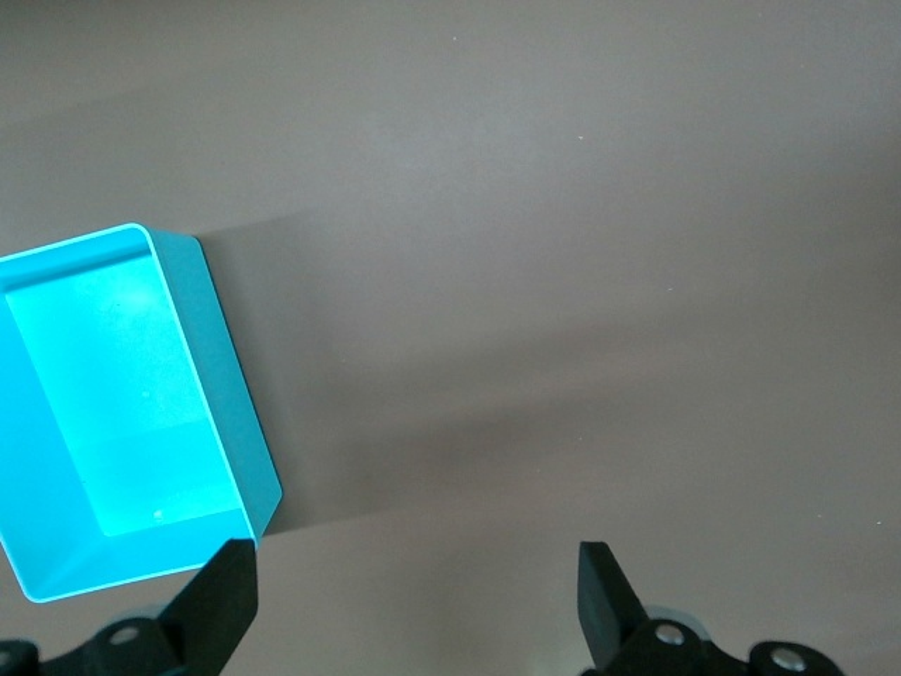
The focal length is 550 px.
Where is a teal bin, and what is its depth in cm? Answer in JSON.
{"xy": [227, 380], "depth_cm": 53.7}
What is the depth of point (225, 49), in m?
0.518
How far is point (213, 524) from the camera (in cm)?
59.8
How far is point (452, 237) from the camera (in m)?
0.547
